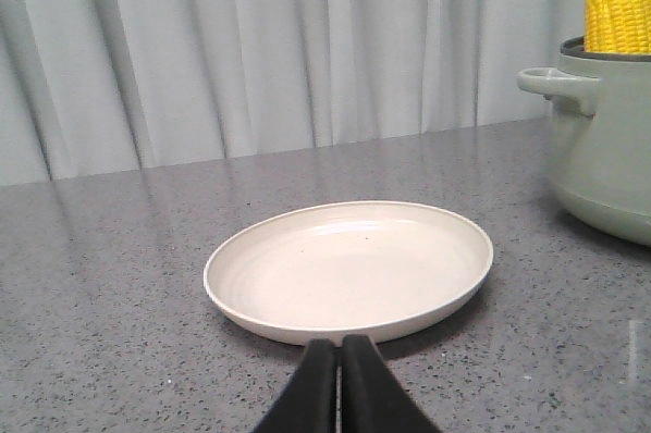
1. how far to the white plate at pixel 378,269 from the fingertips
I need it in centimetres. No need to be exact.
26cm
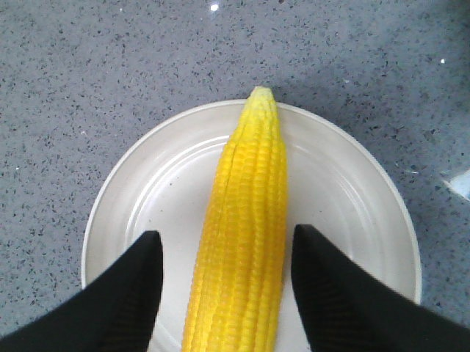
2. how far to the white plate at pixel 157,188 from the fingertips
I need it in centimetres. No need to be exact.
13cm
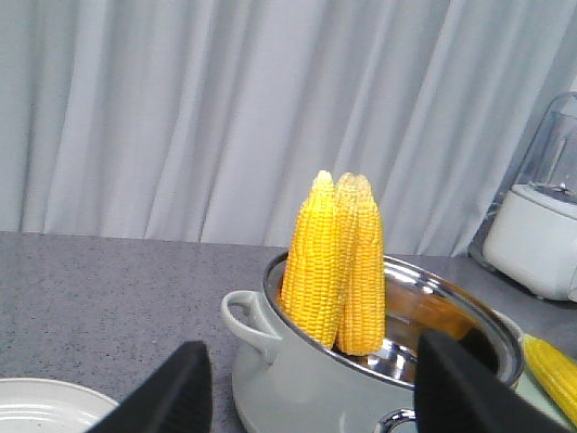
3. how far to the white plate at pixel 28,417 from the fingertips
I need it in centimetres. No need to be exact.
38cm
